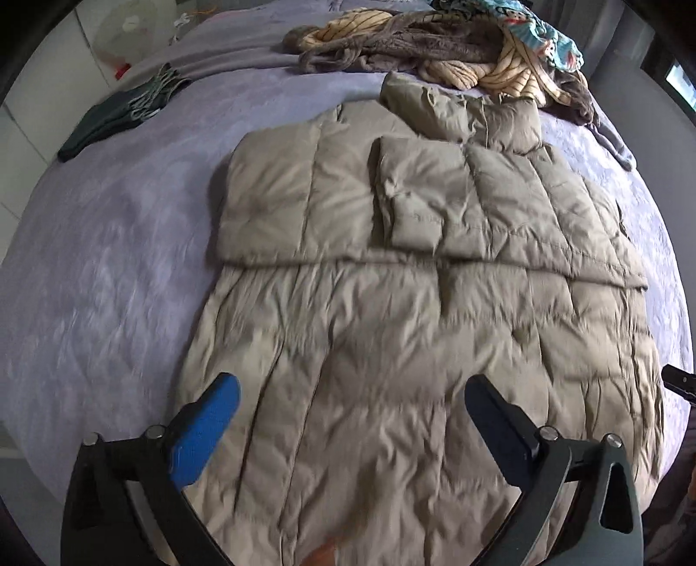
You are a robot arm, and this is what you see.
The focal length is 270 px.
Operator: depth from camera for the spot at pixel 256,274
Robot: 22 centimetres
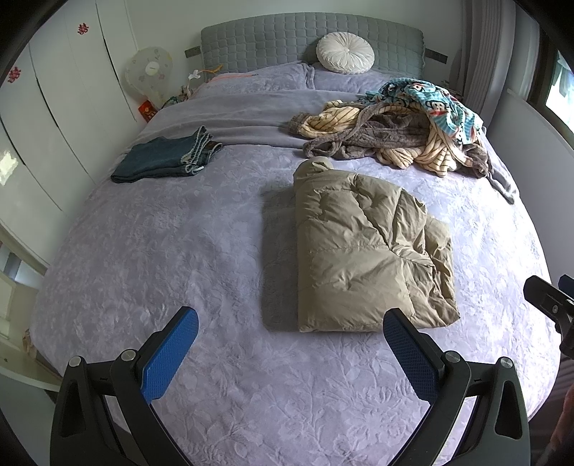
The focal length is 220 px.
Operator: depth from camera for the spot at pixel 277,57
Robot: 113 centimetres
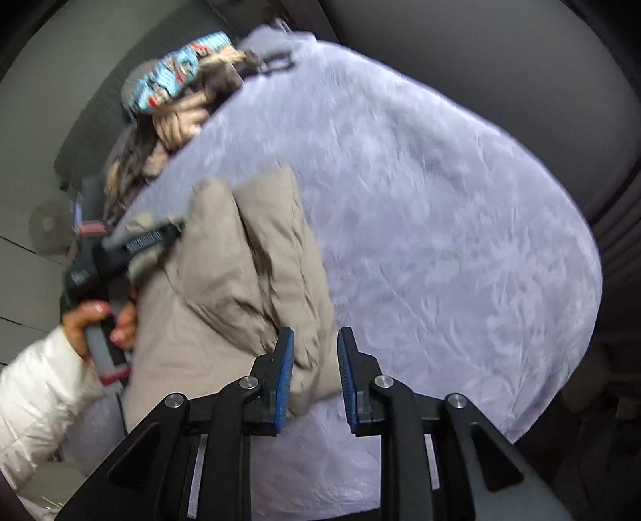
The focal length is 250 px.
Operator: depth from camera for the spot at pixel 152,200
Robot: 53 centimetres
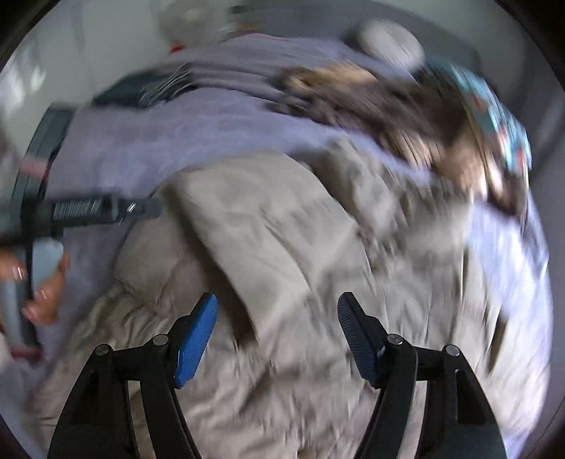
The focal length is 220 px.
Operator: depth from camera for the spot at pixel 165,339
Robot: 7 centimetres
